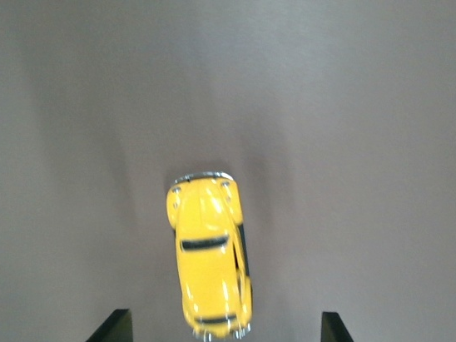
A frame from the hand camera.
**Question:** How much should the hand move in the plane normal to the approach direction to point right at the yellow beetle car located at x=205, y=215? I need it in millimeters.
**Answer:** It's 16 mm left and 48 mm up.

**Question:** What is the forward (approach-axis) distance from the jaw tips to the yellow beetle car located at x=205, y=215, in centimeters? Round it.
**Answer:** That'd be 3 cm.

